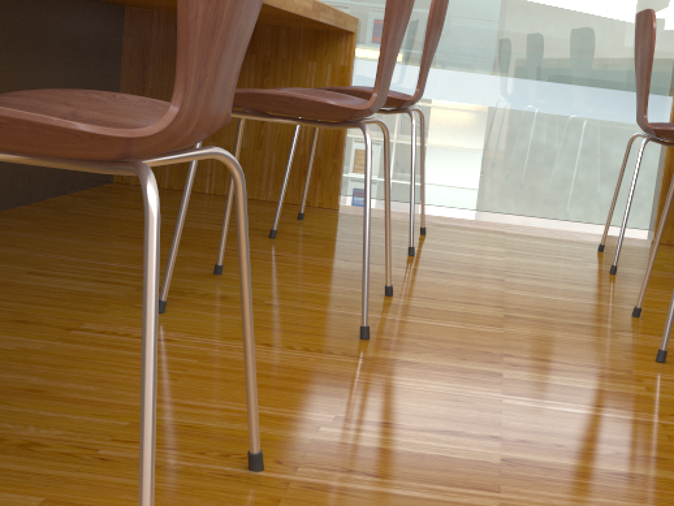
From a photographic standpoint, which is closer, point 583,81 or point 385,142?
point 385,142

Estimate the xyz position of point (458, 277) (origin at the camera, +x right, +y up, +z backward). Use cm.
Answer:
(29, -6, -270)

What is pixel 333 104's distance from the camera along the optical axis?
1.97 meters

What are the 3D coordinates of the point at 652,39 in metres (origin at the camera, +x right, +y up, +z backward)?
(0.81, 0.55, -2.90)

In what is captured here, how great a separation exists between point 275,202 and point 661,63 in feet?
4.36

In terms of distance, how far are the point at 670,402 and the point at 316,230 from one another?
1.57 meters

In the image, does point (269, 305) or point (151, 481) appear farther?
point (269, 305)

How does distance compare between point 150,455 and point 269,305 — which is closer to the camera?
point 150,455

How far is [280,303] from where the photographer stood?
2216 millimetres

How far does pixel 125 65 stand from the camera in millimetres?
3724

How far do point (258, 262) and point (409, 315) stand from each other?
0.53 meters

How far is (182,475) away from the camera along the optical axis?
128 cm

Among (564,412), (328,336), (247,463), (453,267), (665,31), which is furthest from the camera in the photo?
(665,31)

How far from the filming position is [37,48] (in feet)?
10.1

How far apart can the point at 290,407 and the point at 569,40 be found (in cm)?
244

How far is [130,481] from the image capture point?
125 centimetres

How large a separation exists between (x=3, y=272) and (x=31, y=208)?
846 mm

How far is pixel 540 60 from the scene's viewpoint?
146 inches

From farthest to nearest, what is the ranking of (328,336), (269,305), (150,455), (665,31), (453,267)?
(665,31)
(453,267)
(269,305)
(328,336)
(150,455)

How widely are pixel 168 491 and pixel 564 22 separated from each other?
9.16 ft

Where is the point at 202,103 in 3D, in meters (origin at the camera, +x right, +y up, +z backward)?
(-0.12, 0.13, -1.03)

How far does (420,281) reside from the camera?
2596 mm

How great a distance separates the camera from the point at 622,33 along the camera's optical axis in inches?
145
